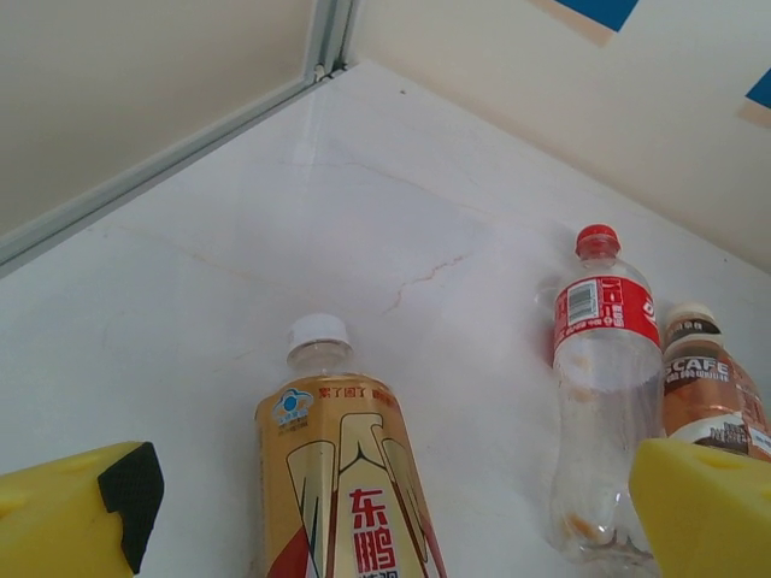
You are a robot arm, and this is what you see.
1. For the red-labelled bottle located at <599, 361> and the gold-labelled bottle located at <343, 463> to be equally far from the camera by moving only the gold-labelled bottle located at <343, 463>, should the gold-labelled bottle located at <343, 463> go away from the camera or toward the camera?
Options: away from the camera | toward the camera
away from the camera
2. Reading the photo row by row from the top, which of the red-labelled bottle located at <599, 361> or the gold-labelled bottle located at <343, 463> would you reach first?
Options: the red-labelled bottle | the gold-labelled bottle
the red-labelled bottle
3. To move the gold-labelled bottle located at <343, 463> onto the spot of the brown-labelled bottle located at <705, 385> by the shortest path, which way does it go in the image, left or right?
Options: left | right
right
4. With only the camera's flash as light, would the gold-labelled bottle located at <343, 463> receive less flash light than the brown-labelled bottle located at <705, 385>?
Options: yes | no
no
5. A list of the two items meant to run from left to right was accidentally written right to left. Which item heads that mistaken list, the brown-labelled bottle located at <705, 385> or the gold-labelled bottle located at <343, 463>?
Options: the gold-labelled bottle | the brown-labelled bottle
the brown-labelled bottle
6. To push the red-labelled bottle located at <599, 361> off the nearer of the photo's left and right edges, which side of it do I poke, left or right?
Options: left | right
left
